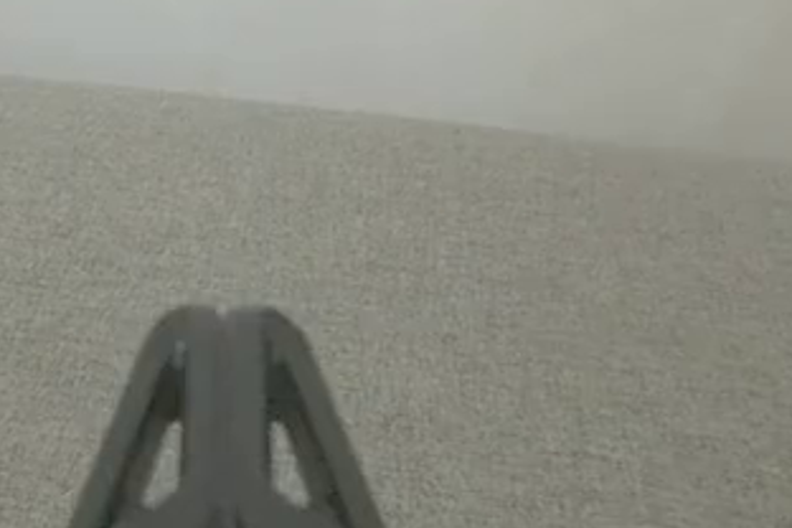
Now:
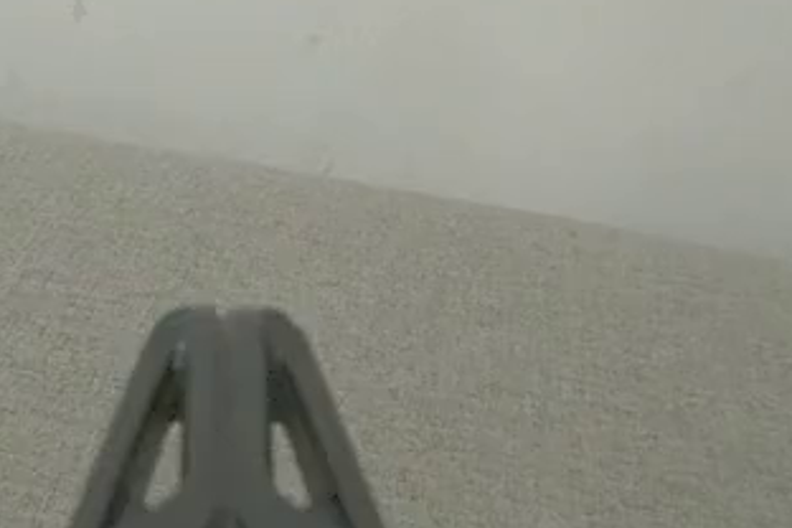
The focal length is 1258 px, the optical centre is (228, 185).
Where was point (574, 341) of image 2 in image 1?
[451, 221]
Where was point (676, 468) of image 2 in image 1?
[549, 328]
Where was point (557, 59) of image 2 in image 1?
out of view
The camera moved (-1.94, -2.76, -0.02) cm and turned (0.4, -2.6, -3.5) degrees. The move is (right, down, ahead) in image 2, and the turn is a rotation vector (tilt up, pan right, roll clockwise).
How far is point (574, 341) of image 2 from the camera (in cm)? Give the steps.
In image 1: (451, 221)
Lens distortion: small
Without the rotation = (451, 221) rotated by (-0.4, 2.6, 3.5) degrees = (508, 246)
Parallax in y = 246 - 341 = -95 px
Pixels from centre = 246 - 185 = 61 px
Depth = (focal length · move down - pixels from centre · move ahead) / parallax = (1258 · (-2.76) - 61 · (-0.02)) / (-95) = (-3472.08 - (-1.22)) / (-95) = -3470.86 / (-95) = 36.5 cm
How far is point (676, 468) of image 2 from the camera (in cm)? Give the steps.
In image 1: (549, 328)
Lens distortion: small
Without the rotation = (549, 328) rotated by (-0.4, 2.6, 3.5) degrees = (601, 360)
Parallax in y = 360 - 468 = -108 px
Pixels from centre = 360 - 185 = 175 px
Depth = (focal length · move down - pixels from centre · move ahead) / parallax = (1258 · (-2.76) - 175 · (-0.02)) / (-108) = (-3472.08 - (-3.5)) / (-108) = -3468.58 / (-108) = 32.1 cm
